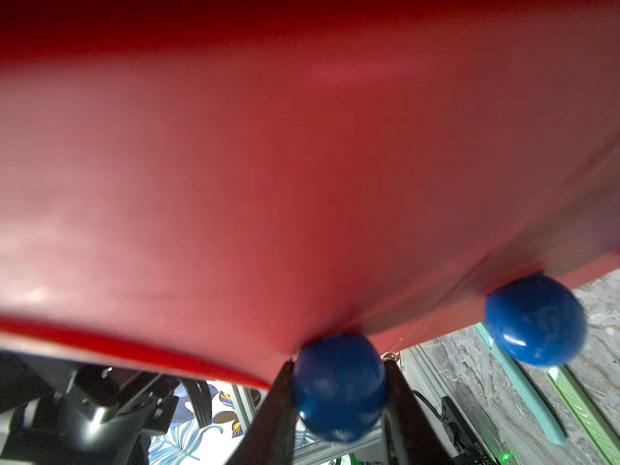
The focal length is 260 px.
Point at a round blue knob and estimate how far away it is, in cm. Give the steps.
Location: (535, 315)
Endpoints: (501, 346), (574, 297)
Size in the image = sqrt((574 - 501)**2 + (346 - 297)**2) = 88 px
Physical size ~ 3.3 cm
Distance from the camera = focal length * physical size / size in the image = 260 * 3.3 / 88 = 9.8 cm
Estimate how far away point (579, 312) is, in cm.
9.9
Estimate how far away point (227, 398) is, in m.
0.568
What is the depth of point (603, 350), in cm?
18.1
